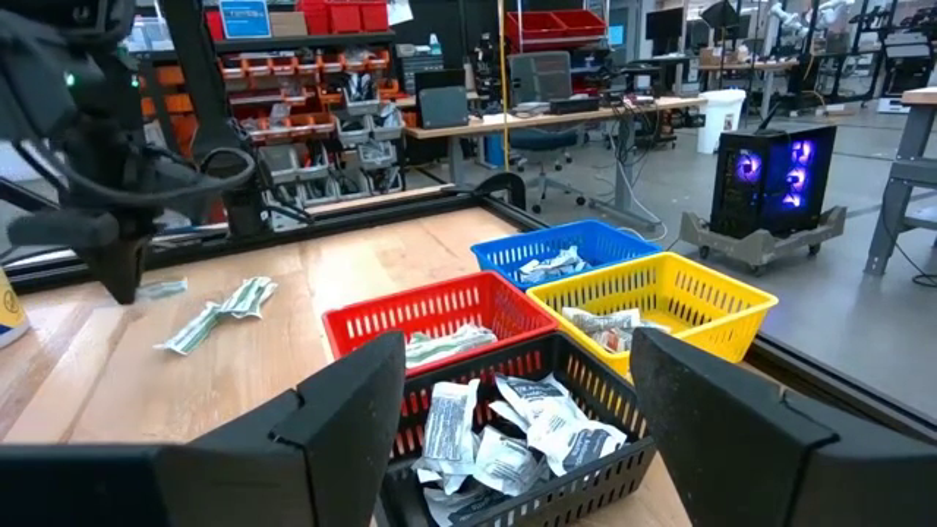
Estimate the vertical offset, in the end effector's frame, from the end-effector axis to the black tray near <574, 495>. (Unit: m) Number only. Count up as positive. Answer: -0.137
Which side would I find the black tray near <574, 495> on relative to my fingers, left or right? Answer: right
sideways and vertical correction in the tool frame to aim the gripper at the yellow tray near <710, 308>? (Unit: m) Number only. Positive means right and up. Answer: (+0.186, -0.112)
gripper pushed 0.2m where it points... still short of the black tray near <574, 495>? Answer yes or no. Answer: No
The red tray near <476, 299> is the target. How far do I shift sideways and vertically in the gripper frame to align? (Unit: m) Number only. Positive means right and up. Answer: (-0.005, -0.119)
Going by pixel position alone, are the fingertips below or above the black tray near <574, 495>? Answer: Above
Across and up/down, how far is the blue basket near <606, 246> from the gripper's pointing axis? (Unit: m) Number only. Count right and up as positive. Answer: (+0.133, -0.100)
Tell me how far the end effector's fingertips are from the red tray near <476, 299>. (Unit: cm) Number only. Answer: 31.4
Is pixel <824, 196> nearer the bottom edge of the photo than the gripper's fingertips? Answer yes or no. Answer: No
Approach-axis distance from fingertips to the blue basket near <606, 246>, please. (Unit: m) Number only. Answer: 0.383
